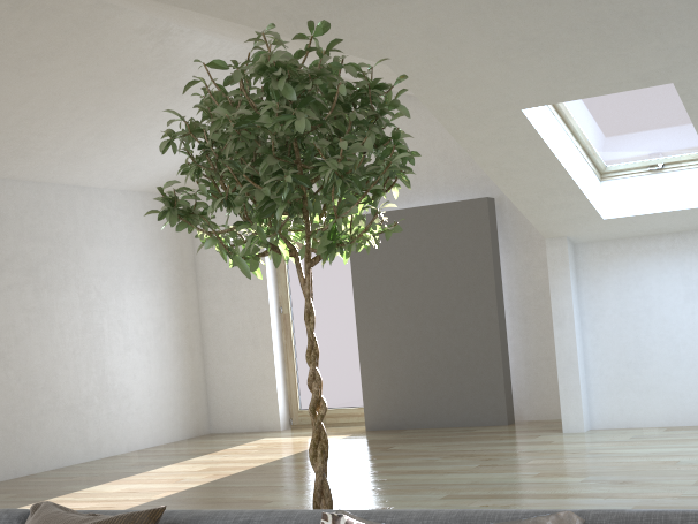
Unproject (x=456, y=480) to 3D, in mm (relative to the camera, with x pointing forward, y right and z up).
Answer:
(6880, 732, -1494)

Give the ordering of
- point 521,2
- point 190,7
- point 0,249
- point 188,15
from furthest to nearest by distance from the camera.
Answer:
point 0,249 > point 188,15 > point 190,7 > point 521,2

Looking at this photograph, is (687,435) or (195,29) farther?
(195,29)

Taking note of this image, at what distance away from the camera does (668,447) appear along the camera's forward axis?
734 cm

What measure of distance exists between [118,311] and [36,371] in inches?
49.2

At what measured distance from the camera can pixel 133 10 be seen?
8213 mm

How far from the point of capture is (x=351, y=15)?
622 cm

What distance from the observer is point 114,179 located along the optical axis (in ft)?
36.0

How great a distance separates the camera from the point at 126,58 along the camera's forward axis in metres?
8.82

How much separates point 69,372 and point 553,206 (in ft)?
16.7

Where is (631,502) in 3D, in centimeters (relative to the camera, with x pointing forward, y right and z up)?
(551, 157, -134)

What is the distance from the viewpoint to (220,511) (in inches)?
107

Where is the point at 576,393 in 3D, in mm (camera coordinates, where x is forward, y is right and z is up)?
(8736, 1982, -1146)

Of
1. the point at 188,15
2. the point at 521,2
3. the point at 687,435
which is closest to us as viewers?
the point at 521,2

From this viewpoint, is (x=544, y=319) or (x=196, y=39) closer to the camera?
(x=196, y=39)

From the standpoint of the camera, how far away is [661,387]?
8.51 meters

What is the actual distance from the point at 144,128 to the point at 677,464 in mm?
6060

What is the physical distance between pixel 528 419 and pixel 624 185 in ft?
9.35

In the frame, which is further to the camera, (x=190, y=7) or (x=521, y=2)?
(x=190, y=7)

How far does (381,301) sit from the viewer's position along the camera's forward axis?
10.5 m

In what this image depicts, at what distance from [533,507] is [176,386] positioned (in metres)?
6.67

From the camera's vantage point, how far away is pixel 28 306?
32.9 ft

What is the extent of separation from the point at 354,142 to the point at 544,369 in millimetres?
7567
